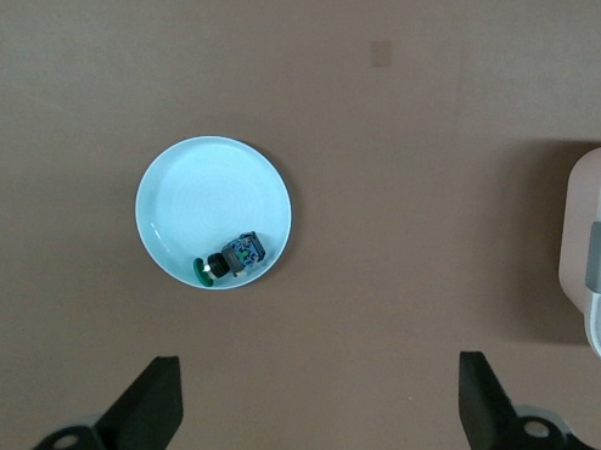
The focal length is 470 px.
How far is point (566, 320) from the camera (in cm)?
59.2
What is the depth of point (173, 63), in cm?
55.1
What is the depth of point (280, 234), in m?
0.568
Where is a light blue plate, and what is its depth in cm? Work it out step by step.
Position in the image: (209, 191)
Edges: (135, 212), (290, 212)
Span in the image = 290 - 135 = 155 px
Real span ≈ 18.3 cm
Distance from the camera = focal length * real span / span in the image = 470 * 18.3 / 155 = 55.5 cm
